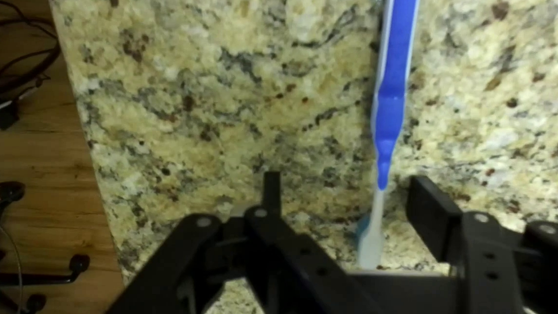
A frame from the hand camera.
Operator: Find the distance between the spot at (465, 59) and the camera. Report lengths in inches.
Robot: Around 5.3 inches
Operator: What's the depth to the spot at (389, 130) in inches?
Robot: Around 5.6 inches
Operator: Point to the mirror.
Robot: No mirror visible
